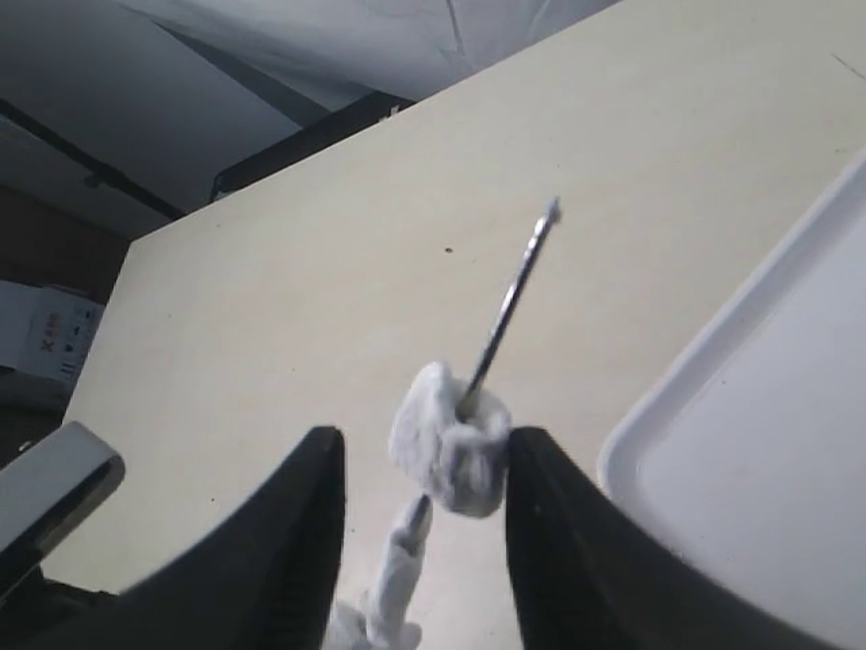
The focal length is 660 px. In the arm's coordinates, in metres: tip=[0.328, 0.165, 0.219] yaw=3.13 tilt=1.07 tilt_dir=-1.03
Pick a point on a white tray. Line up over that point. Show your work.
White tray: at (738, 461)
Going straight down, the gripper lands at: (435, 475)
Error right in the image ≈ -0.021 m (measured parallel to the ground, though from here the point appears right of the landing spot)
Error up in the image ≈ 0.052 m
Image right, in the arm's axes = (cos(yaw), sin(yaw)) = (cos(3.13), sin(3.13)) = (-1.000, 0.012)
Image up, in the arm's axes = (-sin(yaw), cos(yaw)) = (-0.012, -1.000)
Move = error right × image right + error up × image up = -0.021 × (-1.000, 0.012) + 0.052 × (-0.012, -1.000) = (0.020, -0.052) m
Goal = tip + move = (0.328, 0.165) + (0.020, -0.052) = (0.348, 0.113) m
Length of the move = √(0.020² + (-0.052)²) = 0.056 m
Lined up before moving (within 0.02 m)? 0.056 ≥ 0.02, so no
